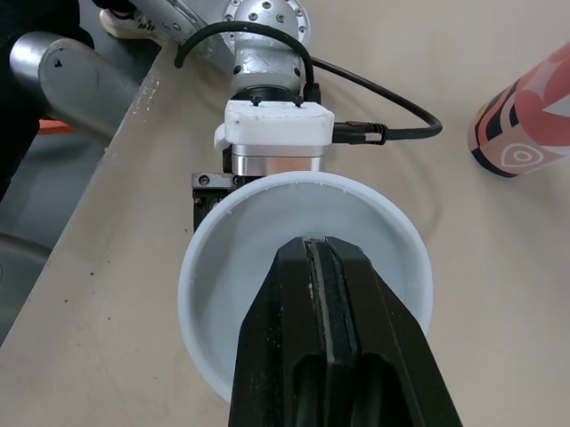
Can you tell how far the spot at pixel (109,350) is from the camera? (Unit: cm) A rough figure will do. About 21cm.
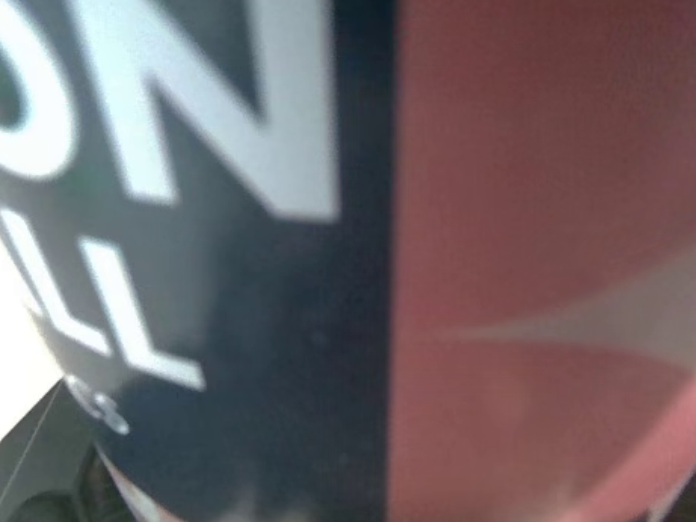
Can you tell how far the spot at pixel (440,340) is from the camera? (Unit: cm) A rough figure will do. About 4cm.
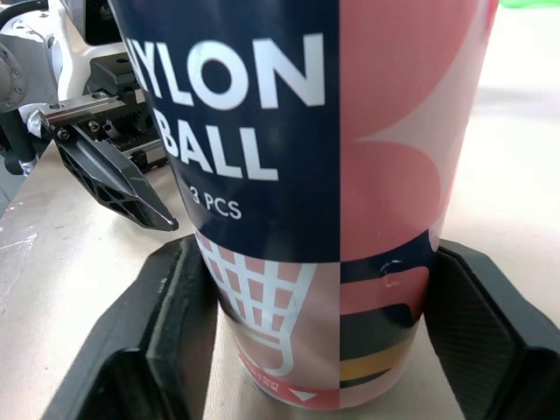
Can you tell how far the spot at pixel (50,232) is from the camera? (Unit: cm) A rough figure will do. About 16cm.
